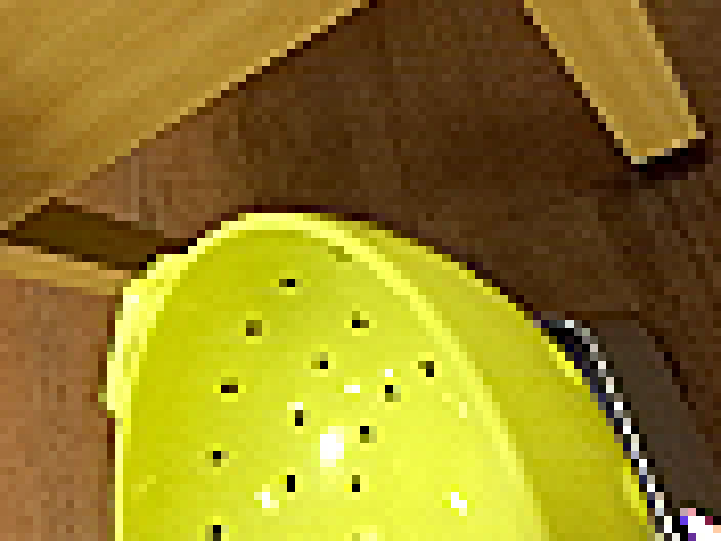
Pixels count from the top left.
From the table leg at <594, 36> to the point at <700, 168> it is 28.7 centimetres.
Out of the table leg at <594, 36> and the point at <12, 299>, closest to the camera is the table leg at <594, 36>.
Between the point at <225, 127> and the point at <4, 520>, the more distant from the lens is the point at <4, 520>.
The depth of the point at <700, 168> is 81.2 centimetres.
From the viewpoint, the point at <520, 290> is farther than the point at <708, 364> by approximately 15.2 centimetres.
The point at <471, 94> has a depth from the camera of 103.8 centimetres.
